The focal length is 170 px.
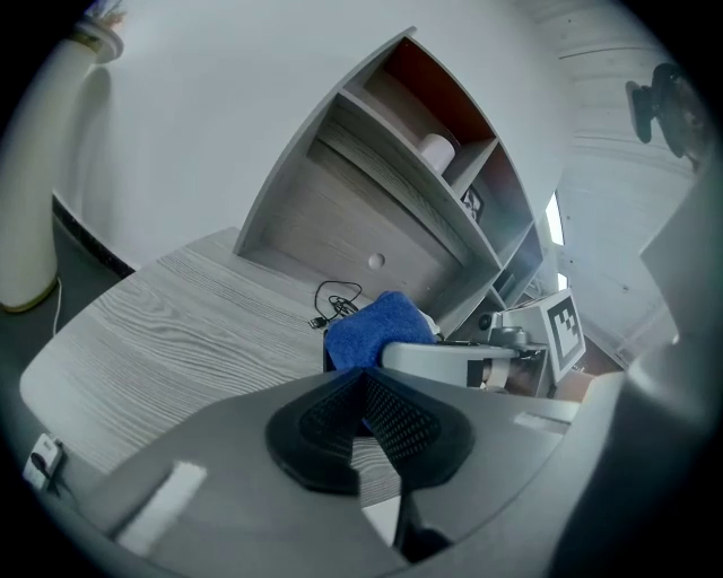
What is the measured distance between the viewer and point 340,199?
391 mm

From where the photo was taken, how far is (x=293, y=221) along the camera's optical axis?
1.266 feet

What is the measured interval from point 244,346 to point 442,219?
0.536 m

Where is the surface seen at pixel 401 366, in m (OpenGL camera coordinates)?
(0.030, -0.058, -0.115)

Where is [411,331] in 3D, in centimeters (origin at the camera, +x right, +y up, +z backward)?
(4.3, -3.8, -13.8)

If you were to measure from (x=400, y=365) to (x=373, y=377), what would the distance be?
28mm

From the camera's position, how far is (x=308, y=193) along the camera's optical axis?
365 mm

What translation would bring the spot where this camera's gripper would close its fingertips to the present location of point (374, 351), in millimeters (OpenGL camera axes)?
(3, 3, -16)

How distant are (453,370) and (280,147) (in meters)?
0.496

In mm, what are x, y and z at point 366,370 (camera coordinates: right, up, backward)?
(4, -56, -107)

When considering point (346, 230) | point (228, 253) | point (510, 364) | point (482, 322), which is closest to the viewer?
point (510, 364)

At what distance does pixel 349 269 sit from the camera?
487mm

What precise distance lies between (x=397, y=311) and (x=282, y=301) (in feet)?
0.607

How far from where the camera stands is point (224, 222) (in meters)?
0.344

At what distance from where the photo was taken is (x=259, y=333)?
6.87 inches

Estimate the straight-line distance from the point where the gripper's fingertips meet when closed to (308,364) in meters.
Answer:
0.107

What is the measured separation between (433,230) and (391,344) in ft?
1.467

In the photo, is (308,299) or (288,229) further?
(288,229)

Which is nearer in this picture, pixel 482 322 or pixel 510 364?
pixel 510 364

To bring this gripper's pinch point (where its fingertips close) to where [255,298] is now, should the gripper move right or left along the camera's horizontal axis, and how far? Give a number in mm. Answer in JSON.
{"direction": "left", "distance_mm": 156}

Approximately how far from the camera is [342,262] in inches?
18.57

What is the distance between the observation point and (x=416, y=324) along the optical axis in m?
0.144

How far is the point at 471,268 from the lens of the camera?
1.806ft

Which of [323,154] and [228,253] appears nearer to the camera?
[228,253]

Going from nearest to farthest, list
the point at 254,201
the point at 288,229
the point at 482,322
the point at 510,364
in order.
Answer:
the point at 510,364 → the point at 482,322 → the point at 254,201 → the point at 288,229

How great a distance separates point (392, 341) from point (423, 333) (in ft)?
0.097

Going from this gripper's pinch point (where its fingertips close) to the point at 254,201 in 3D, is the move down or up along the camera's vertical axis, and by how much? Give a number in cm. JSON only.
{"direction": "up", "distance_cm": 19.2}
